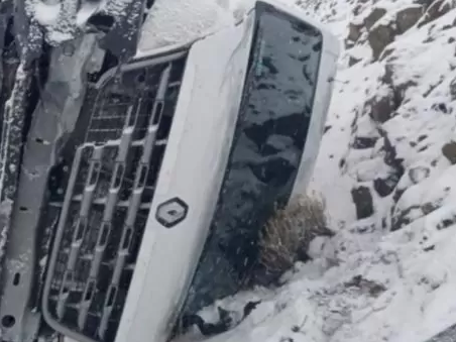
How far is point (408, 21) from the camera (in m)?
4.609
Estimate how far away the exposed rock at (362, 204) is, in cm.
317.4
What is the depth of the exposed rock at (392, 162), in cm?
319.9
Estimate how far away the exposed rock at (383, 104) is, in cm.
375.4
